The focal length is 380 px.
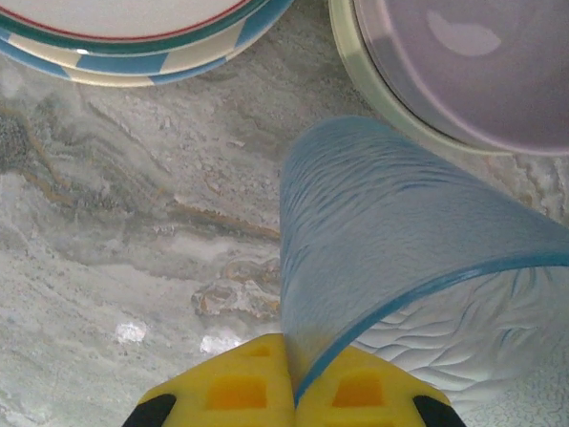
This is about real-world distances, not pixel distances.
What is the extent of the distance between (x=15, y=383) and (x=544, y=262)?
29.4 centimetres

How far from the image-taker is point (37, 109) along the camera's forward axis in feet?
0.677

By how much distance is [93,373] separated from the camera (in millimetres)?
241

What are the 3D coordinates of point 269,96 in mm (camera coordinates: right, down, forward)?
(-9, -69, 221)

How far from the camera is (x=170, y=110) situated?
21.5 centimetres

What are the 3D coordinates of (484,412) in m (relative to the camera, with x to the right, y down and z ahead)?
(0.060, 0.060, 0.111)

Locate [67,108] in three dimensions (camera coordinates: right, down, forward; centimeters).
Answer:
(-12.1, -5.8, 20.8)

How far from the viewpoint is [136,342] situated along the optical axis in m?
0.241

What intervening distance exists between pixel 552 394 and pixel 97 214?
22.6 cm

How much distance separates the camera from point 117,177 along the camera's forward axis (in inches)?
8.62

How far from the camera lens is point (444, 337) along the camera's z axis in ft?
0.388

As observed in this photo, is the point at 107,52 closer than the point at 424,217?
No

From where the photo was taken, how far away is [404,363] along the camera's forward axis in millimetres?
121

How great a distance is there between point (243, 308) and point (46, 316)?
12.2 cm

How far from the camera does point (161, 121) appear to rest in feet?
0.708

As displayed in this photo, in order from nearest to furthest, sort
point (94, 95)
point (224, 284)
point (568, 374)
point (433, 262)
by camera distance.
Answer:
point (433, 262) → point (568, 374) → point (94, 95) → point (224, 284)

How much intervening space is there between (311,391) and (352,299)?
17 millimetres

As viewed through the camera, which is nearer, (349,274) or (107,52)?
(349,274)

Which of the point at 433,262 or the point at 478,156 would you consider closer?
the point at 433,262

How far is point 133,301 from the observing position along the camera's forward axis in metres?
0.235

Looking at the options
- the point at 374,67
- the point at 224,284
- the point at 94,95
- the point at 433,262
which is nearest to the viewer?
the point at 433,262

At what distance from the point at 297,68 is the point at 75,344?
0.219 m

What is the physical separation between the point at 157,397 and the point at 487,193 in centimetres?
7.6
